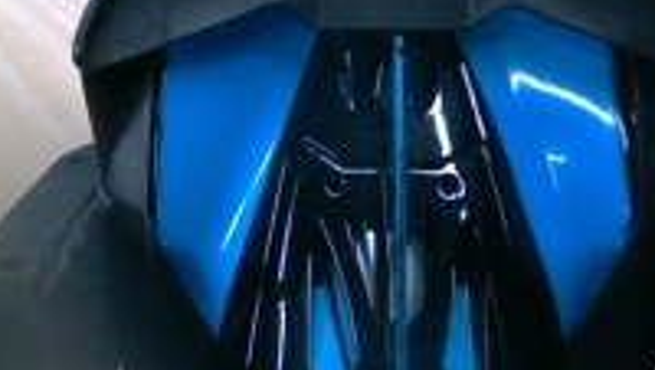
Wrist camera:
Estimate the camera's range to the spot at pixel <309, 279>. Reply in plain English. The spot at pixel <309, 279> has a depth from the camera of 77 mm.
From where this photo was taken, how far away is the spot at pixel <335, 319>? Reply in plain English. The image puts the spot at pixel <335, 319> at a depth of 77 mm.
Determine whether the spot at pixel <40, 155> or the spot at pixel <538, 37> is closer to the camera. Reply in plain English. The nearer to the camera, of the spot at pixel <40, 155> and the spot at pixel <538, 37>, is the spot at pixel <538, 37>.
Along the viewing direction, how far away is the spot at pixel <286, 201>? Reply in plain English. The scene depth at the spot at pixel <286, 201> is 78 mm.
Measure how far the spot at pixel <335, 319> and the spot at pixel <286, 201> are from each other. Reply in plain English. As the crow flies, the spot at pixel <335, 319> to the spot at pixel <286, 201> is 14 mm.
What's the length of the vector from the spot at pixel <424, 368> to the spot at pixel <40, 155>? Reply in plain English. The 3D distance between the spot at pixel <424, 368> and the spot at pixel <40, 155> comes to 196 mm.
Estimate the camera's range to the spot at pixel <424, 368>. Reply in plain English. The spot at pixel <424, 368> sits 77 mm from the camera.
